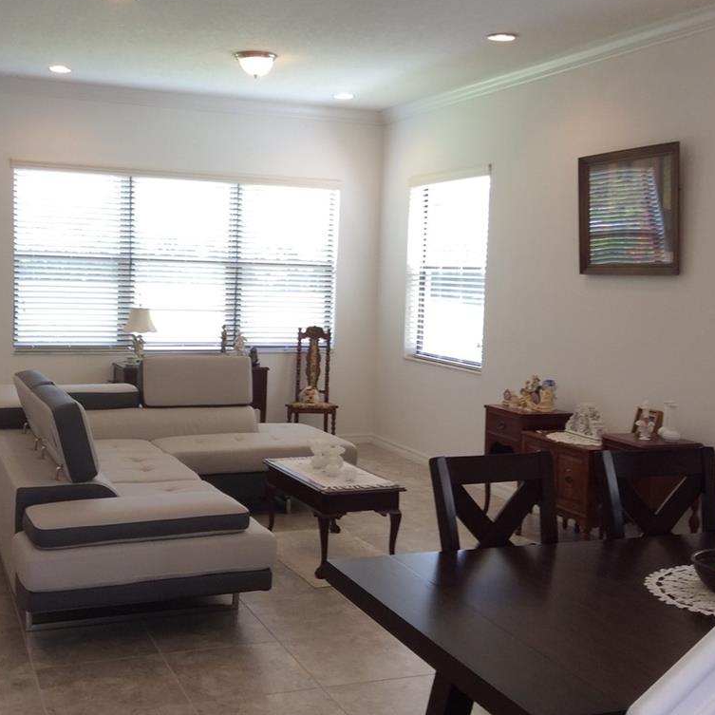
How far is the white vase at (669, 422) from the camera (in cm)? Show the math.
Edges: (666, 402), (671, 441)
Real span ~ 19.8 cm
Apparent span = sqrt((671 - 666)**2 + (441 - 402)**2) = 39 px
Focal length ~ 1080 px
Distance from the camera = focal length * real span / apparent span = 1080 * 19.8 / 39 = 548.3 cm
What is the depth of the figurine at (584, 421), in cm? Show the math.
Edges: (565, 427), (603, 427)
Real span ~ 22.0 cm
Apparent span = 603 - 565 = 38 px
Distance from the camera = focal length * real span / apparent span = 1080 * 22.0 / 38 = 625.3 cm
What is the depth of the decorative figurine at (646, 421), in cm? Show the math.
Edges: (649, 407), (642, 440)
Real span ~ 17.3 cm
Apparent span = sqrt((649 - 642)**2 + (440 - 407)**2) = 34 px
Distance from the camera = focal length * real span / apparent span = 1080 * 17.3 / 34 = 549.5 cm
